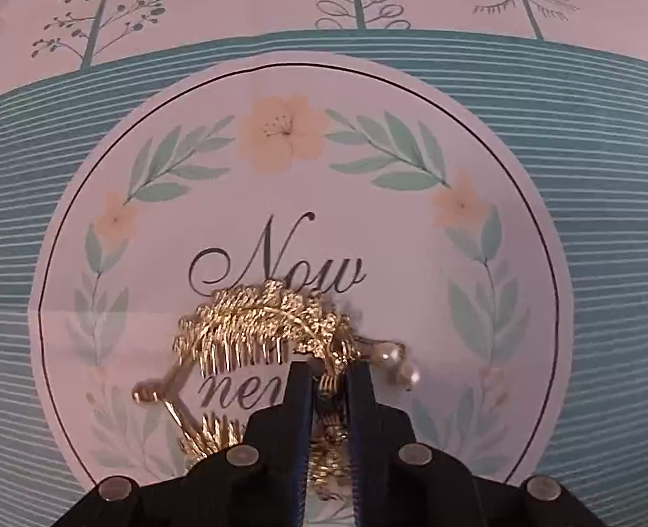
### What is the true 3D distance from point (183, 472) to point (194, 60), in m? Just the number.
0.158

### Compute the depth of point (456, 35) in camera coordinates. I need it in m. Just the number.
0.151

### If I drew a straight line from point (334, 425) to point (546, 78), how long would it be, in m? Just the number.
0.158

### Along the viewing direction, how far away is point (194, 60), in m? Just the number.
0.154

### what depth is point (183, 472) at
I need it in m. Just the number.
0.125

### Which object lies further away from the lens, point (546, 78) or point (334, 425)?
point (546, 78)

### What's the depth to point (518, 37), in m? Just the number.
0.150

